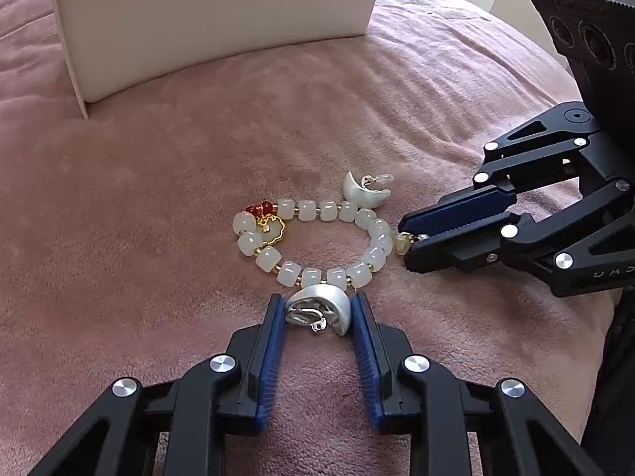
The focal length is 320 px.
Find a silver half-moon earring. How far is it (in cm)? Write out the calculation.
Position in the image: (324, 306)
Endpoints: (316, 332), (322, 283)
Size in pixels = √((322 − 316)² + (332 − 283)²) = 49 px
True size ≈ 1.8 cm
Depth = focal length × true size / size in pixels = 320 × 1.8 / 49 = 11.8 cm
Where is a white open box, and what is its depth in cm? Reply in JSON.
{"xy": [216, 15], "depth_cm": 19.0}
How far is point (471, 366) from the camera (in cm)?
10.5
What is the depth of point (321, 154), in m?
0.18
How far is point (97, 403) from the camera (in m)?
0.06
